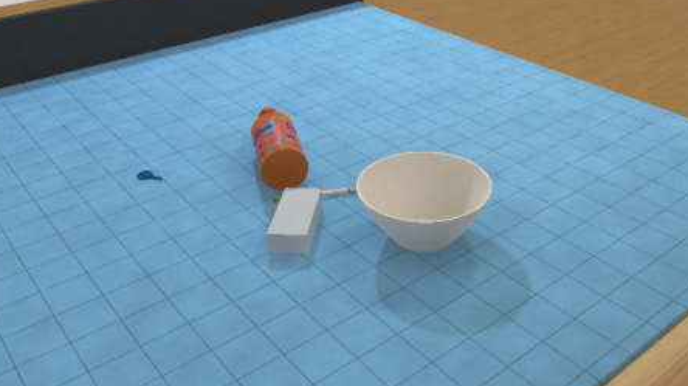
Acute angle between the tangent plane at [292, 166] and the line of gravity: 0°
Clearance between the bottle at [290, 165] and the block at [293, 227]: 1.4 inches
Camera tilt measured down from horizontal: 32°
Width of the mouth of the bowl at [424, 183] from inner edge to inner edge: 6.2 inches
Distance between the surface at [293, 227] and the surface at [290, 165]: 5.2 inches
